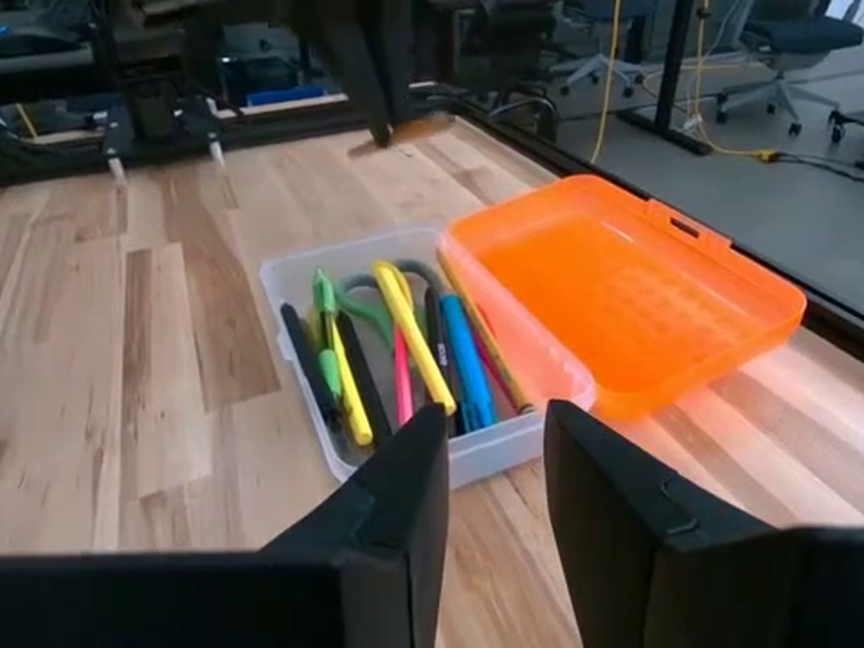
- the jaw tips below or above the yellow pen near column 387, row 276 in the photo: Below.
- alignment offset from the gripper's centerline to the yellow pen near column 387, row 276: 42 millimetres to the left, 46 millimetres down.
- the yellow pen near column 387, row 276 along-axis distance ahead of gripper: 266 millimetres.
